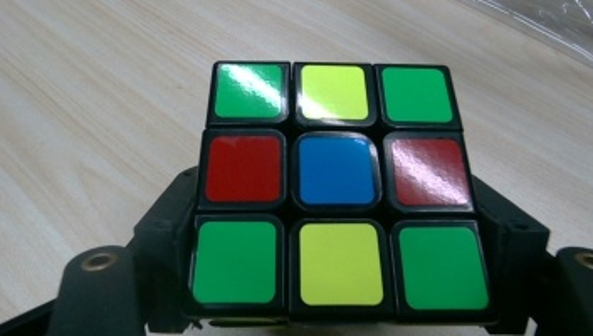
farther from camera: point x=66, y=110 than the puzzle cube at x=338, y=185?
Yes
farther from camera: point x=131, y=118 than point x=190, y=242?
Yes
farther from camera: point x=398, y=267 than point x=590, y=7?
No
farther from camera: point x=39, y=267 than point x=358, y=150?
Yes
Using depth, how far is point x=358, y=150 from point x=131, y=118, in metres? Use a full sentence.
The vector from point x=358, y=150 to point x=131, y=118 has a length of 0.136 m.
